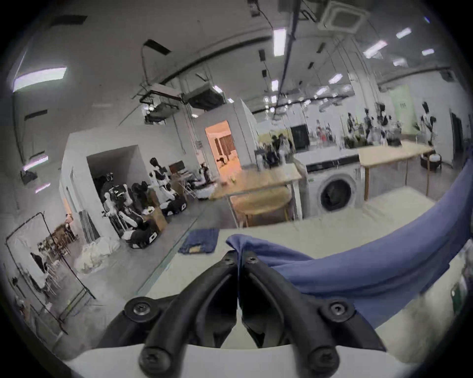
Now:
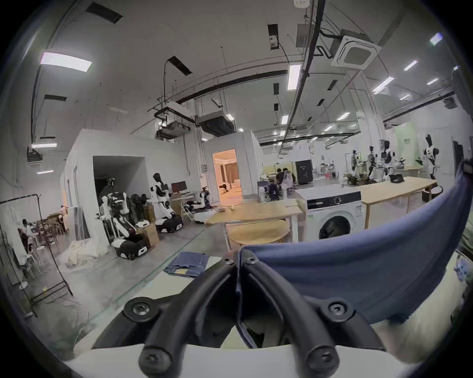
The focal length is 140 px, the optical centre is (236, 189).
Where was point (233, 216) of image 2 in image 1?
[236, 188]
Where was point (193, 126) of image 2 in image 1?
[181, 104]
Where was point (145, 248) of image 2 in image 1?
[154, 234]
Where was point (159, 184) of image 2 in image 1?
[157, 168]
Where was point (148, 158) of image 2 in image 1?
[142, 145]
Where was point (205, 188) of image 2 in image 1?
[203, 164]
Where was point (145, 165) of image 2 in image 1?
[140, 152]
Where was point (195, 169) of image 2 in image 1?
[190, 147]
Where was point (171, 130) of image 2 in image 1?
[159, 113]
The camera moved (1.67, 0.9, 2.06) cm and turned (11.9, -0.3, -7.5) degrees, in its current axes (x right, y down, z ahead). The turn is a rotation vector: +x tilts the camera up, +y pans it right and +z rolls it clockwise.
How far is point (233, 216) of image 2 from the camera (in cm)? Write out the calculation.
In image 1: (236, 188)
Lens distortion: small
With the camera's turn undone = (236, 188) rotated by (-11.9, 0.3, 7.5) degrees = (235, 217)
Disparity in x = 235 - 233 = 2 px, too small to triangulate
Depth by eye ≈ 142.3 cm
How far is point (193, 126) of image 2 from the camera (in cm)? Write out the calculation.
In image 1: (181, 104)
Lens distortion: too large to triangulate
Depth by eye ≈ 571.8 cm
